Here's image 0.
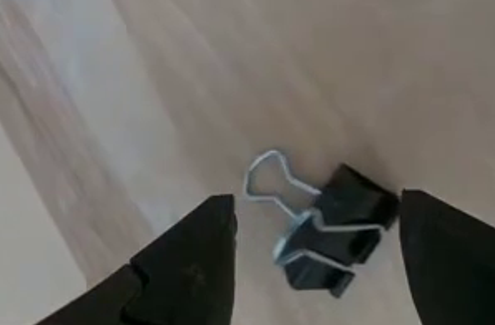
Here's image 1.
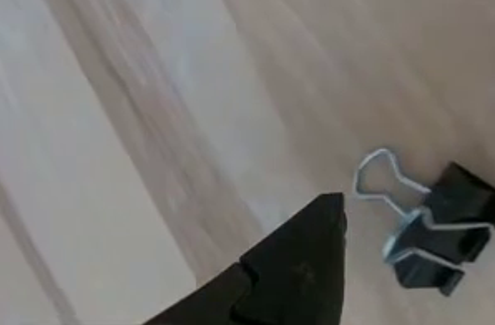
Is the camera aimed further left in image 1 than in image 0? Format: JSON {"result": "yes"}
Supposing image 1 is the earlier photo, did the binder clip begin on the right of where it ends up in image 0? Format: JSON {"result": "yes"}
